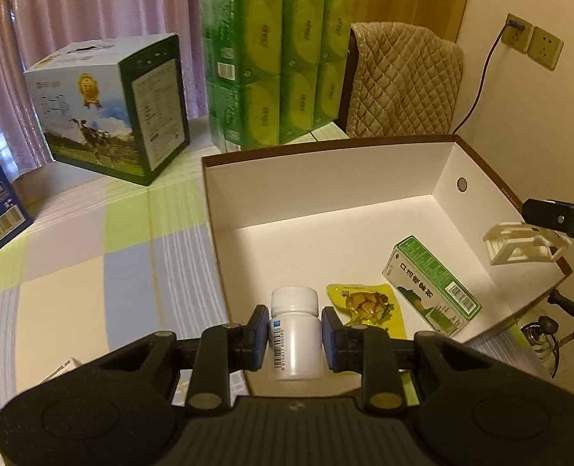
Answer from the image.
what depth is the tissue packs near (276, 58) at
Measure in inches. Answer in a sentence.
The tissue packs near (276, 58) has a depth from the camera of 15.5 inches.
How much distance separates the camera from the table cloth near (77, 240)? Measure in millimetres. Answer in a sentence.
The estimated depth of the table cloth near (77, 240) from the camera is 364 millimetres.
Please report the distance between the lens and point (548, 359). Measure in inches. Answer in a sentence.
Looking through the camera, point (548, 359) is about 16.2 inches away.
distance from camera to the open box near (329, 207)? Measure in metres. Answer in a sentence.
The camera is separated from the open box near (329, 207) by 0.414 metres.
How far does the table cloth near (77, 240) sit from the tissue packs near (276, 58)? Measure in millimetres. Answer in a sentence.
A string stretched from the tissue packs near (276, 58) to the table cloth near (77, 240) would measure 383 millimetres.
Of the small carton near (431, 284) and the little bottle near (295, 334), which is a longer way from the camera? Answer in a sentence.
Between the small carton near (431, 284) and the little bottle near (295, 334), the object deeper in the scene is the small carton.
